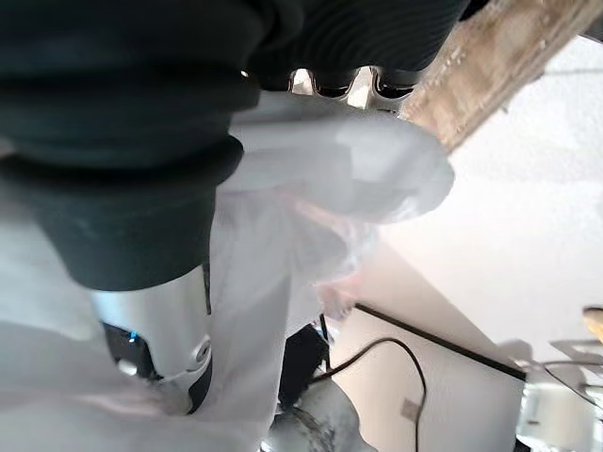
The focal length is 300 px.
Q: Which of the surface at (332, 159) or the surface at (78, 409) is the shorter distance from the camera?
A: the surface at (78, 409)
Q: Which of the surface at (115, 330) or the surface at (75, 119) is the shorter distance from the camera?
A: the surface at (75, 119)
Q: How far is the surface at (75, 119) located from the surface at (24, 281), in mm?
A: about 64 millimeters
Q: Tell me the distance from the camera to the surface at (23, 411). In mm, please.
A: about 74 millimeters
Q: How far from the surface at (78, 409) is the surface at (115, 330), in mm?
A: about 30 millimeters
